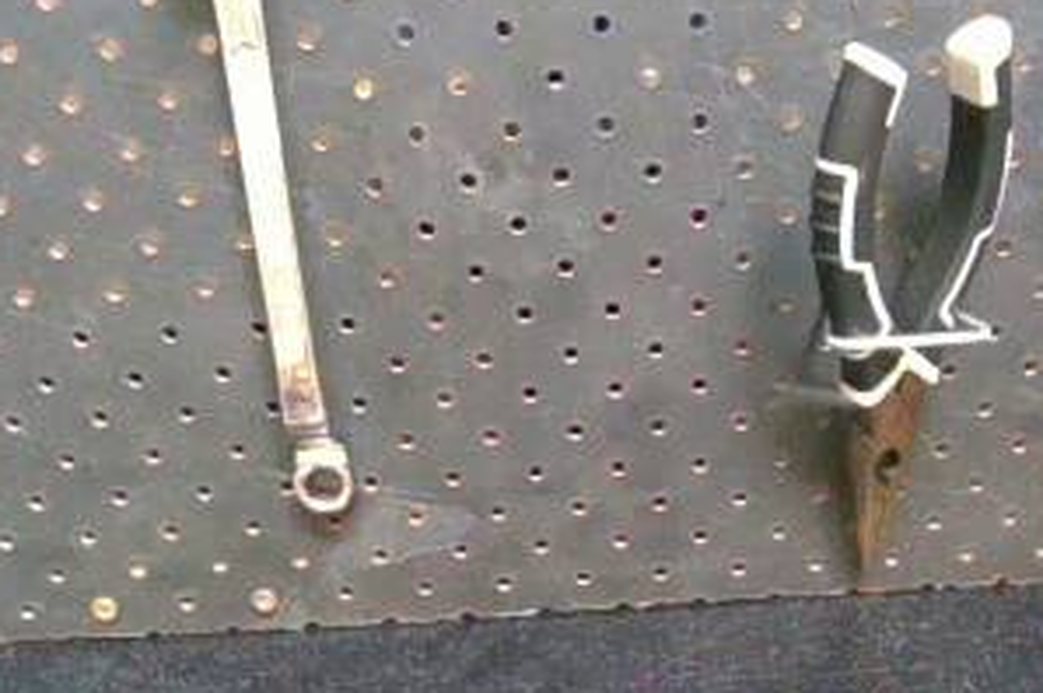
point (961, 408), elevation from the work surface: 66 millimetres
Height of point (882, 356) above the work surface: 98 millimetres
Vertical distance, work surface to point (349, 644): 0 millimetres
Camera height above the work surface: 229 millimetres
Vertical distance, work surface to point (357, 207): 137 millimetres
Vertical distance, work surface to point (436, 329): 100 millimetres
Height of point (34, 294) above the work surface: 117 millimetres
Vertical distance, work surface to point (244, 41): 183 millimetres
